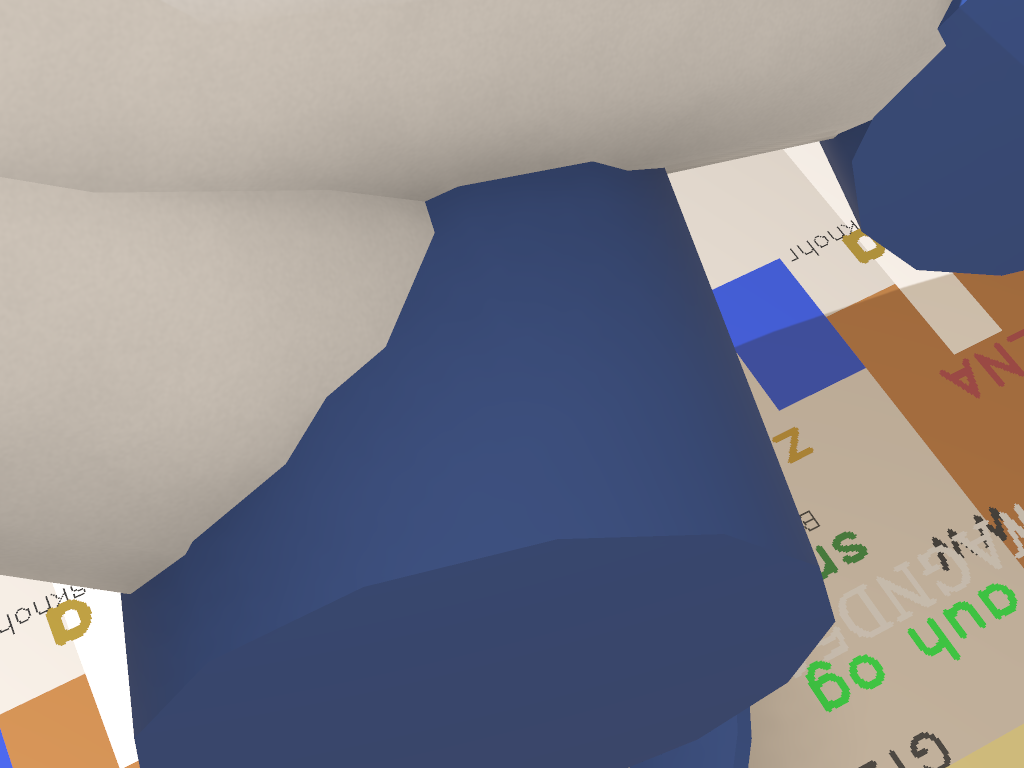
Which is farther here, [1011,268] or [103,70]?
[1011,268]

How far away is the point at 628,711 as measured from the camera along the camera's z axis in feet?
0.755

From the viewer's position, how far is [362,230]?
0.614ft

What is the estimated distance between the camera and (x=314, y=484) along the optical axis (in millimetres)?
179

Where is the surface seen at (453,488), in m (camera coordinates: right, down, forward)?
(-0.007, 0.013, 0.175)

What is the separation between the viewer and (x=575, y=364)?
0.189 metres

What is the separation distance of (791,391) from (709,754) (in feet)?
0.467

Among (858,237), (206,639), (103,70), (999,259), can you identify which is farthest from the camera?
(858,237)

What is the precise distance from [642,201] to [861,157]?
6.4 centimetres

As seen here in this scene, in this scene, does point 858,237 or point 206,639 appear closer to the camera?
point 206,639

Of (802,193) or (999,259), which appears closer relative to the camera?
(999,259)

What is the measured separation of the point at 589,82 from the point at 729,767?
0.754 feet

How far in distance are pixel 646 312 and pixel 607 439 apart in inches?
0.98

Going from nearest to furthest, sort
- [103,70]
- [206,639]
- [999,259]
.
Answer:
[103,70] → [206,639] → [999,259]

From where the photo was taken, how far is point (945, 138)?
0.265m

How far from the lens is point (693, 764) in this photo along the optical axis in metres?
0.372

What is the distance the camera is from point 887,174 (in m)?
0.271

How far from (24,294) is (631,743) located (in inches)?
5.39

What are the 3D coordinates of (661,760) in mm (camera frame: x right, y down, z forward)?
(39, 99, 373)

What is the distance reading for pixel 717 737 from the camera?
37.6 centimetres

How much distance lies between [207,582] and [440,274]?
2.01 inches

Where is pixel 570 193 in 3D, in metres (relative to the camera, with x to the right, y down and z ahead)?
(0.009, -0.028, 0.208)

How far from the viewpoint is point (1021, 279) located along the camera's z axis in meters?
0.489
